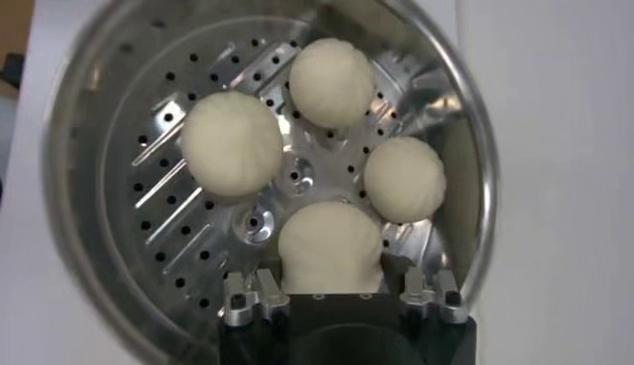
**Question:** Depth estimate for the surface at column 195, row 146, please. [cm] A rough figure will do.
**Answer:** 21

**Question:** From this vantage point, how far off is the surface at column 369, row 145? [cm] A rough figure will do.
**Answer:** 30

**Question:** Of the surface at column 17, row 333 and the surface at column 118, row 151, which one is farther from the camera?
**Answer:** surface at column 17, row 333

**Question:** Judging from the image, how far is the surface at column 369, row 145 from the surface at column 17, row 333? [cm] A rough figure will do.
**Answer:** 38

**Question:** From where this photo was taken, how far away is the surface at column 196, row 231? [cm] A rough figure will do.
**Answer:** 24

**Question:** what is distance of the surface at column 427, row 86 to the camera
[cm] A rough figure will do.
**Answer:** 29

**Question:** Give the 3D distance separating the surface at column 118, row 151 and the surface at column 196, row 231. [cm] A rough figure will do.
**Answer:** 8

